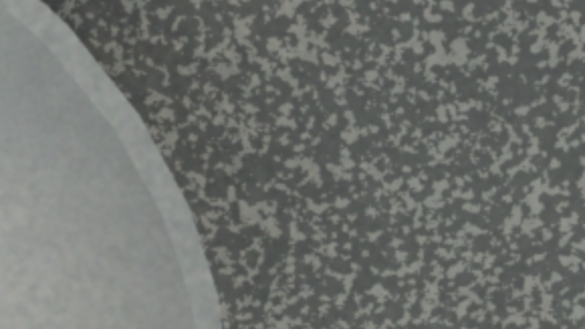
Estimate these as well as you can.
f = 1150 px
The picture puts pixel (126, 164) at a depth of 12.0 centimeters.
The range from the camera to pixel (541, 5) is 13.6 centimeters.
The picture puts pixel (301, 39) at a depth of 13.8 centimeters.
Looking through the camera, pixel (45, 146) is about 13.3 centimeters away.
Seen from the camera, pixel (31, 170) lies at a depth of 13.7 centimeters.
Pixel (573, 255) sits 15.1 centimeters from the camera.
